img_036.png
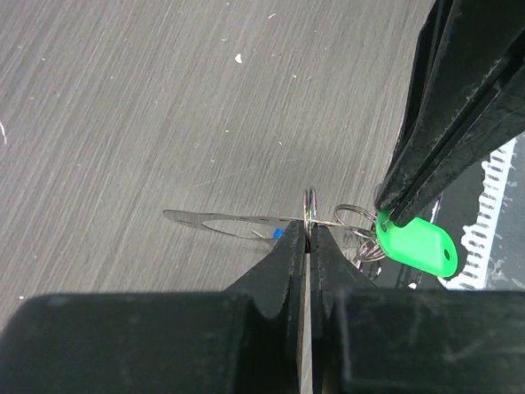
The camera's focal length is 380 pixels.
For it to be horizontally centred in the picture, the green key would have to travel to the left.
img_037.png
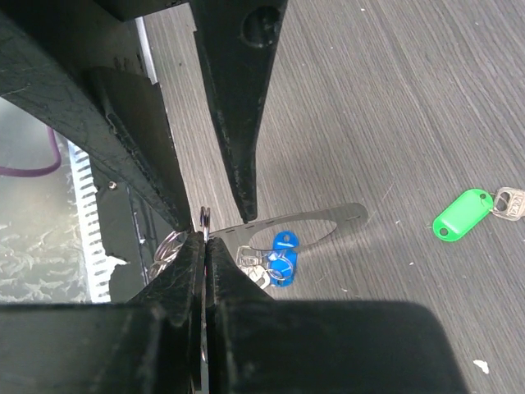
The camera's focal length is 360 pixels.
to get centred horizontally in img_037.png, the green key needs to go left.
